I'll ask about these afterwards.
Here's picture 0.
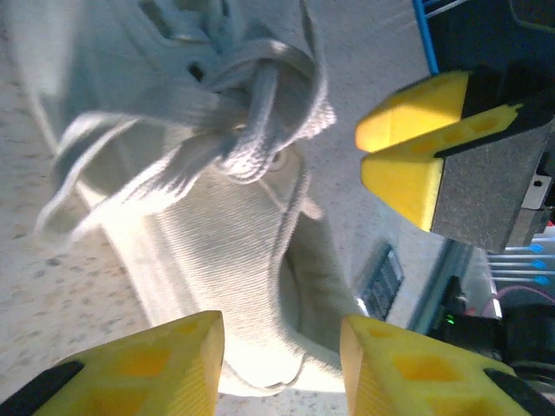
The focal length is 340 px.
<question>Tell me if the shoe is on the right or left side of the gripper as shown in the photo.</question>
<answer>left</answer>
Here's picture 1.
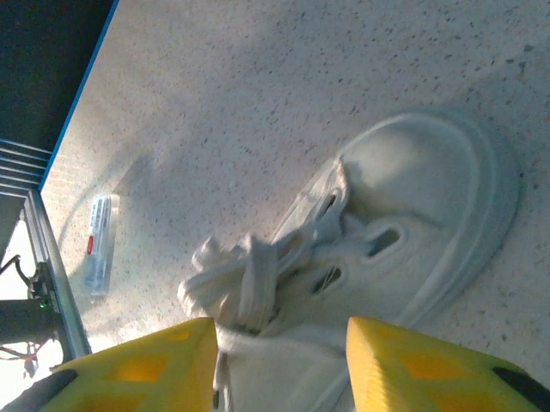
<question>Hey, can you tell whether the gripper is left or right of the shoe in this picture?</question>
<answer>left</answer>
